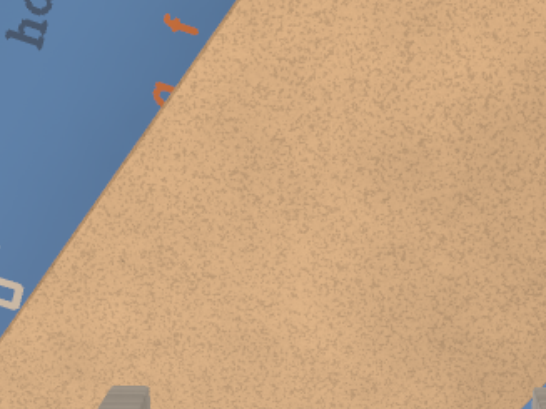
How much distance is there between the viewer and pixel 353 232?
0.180m

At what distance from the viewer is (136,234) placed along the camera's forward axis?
187 mm

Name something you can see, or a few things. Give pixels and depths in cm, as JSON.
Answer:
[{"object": "box", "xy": [358, 226], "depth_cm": 17.9}]

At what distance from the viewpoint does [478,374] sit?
0.626ft

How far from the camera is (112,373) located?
0.203m

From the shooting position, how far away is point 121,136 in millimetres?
218

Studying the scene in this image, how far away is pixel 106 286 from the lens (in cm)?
19.4

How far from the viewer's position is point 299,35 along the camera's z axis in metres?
0.164
